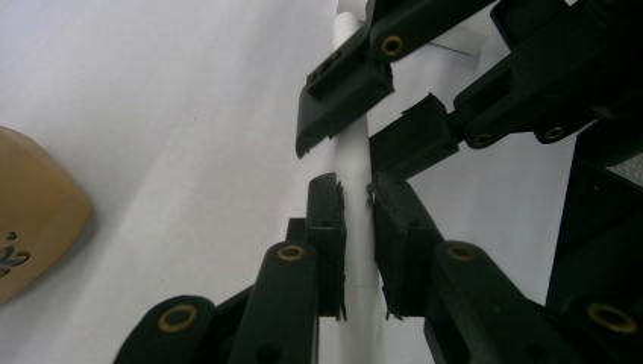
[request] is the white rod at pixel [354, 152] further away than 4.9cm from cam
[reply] Yes.
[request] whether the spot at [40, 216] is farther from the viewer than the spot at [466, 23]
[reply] No.
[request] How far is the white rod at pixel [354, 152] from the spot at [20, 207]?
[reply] About 12.2cm.
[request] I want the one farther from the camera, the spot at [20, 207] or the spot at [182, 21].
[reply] The spot at [182, 21].
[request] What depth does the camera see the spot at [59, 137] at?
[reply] About 17.0cm.
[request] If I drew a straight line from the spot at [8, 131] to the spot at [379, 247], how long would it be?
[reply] About 15.9cm.
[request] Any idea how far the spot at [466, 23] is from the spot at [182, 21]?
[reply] About 16.4cm.
